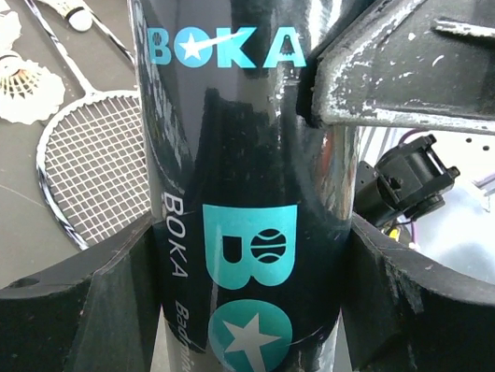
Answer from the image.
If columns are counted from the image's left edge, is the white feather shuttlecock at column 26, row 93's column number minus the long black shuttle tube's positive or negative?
Negative.
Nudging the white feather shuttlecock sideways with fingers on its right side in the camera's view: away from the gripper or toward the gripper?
Away from the gripper.
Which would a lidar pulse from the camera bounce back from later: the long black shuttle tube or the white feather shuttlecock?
The white feather shuttlecock.
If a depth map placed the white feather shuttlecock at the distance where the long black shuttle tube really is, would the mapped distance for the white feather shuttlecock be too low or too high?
Too low.
